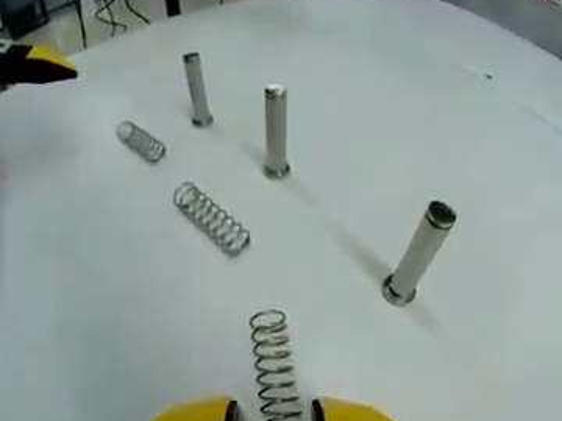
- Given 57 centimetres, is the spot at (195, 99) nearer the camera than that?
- yes
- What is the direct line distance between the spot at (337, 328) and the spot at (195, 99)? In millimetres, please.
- 186 millimetres
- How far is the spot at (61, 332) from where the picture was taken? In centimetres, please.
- 12.9 centimetres
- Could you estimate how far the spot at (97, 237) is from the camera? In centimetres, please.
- 17.0 centimetres
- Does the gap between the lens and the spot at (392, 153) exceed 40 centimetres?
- no
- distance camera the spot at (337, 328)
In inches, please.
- 5.3 inches
